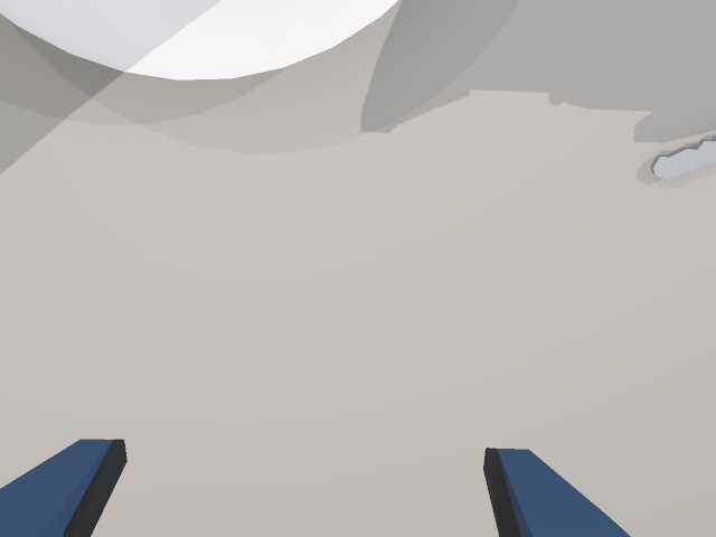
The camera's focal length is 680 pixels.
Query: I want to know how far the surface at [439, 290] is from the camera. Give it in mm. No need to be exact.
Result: 241 mm
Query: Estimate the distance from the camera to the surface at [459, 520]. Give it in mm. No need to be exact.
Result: 280 mm
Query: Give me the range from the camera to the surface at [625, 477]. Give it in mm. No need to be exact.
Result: 270 mm
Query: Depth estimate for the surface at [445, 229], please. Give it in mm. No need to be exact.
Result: 233 mm
